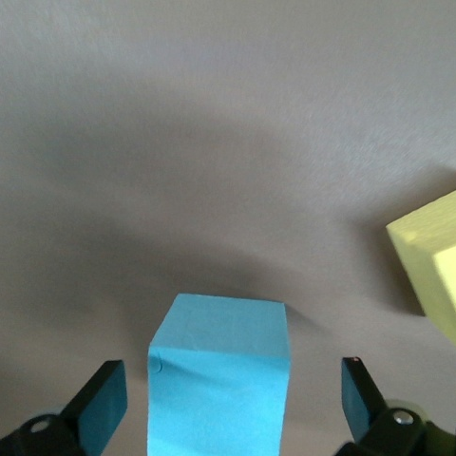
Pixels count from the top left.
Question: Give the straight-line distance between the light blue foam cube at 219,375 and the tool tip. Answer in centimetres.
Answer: 1.0

